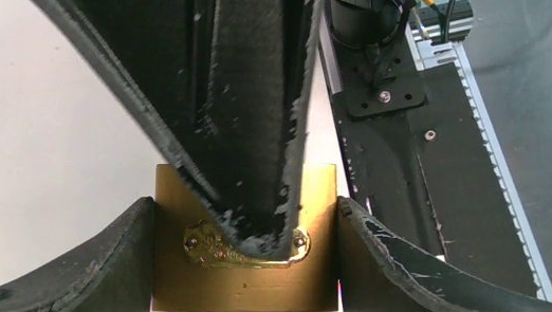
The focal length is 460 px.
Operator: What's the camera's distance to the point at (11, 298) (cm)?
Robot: 6.8 cm
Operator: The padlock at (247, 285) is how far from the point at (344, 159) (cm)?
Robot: 29.9 cm
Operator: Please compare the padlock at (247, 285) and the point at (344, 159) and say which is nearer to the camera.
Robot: the padlock at (247, 285)
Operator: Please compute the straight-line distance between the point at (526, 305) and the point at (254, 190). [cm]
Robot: 5.3 cm
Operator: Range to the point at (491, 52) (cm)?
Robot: 43.6 cm
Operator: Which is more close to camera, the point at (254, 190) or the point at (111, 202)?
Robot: the point at (254, 190)
